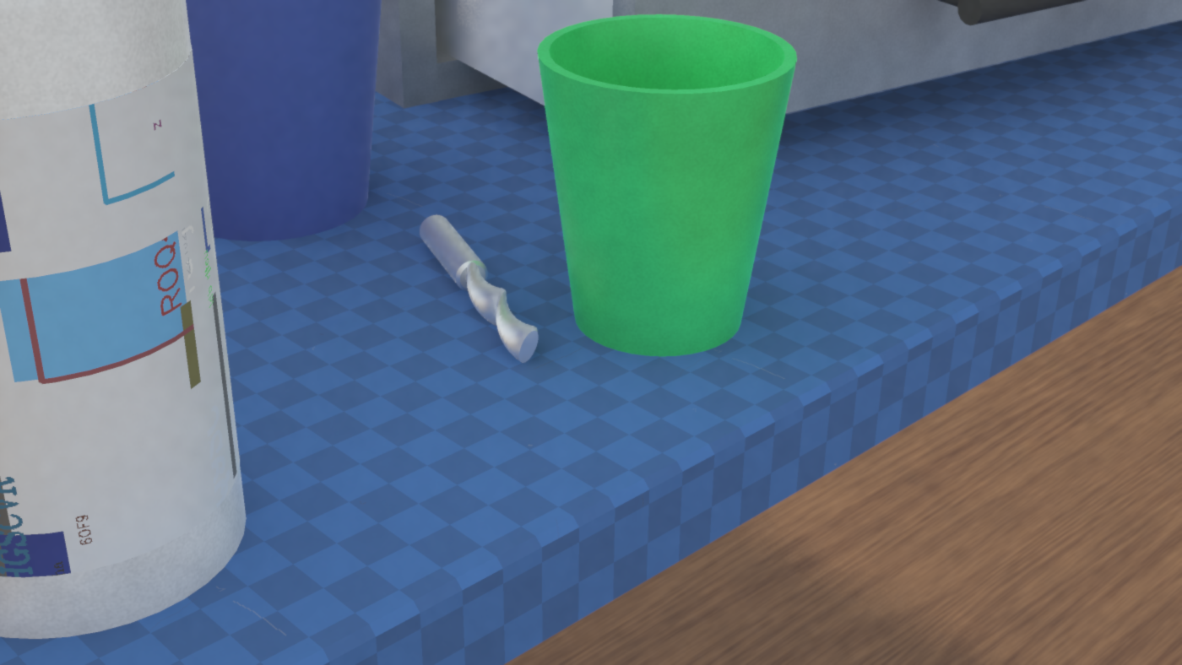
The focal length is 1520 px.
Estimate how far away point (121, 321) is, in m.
0.277
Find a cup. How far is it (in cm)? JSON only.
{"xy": [663, 171], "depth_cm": 37.1}
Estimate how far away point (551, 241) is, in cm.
46.7
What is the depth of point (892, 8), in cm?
53.1
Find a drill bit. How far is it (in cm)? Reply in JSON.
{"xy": [478, 286], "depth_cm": 42.3}
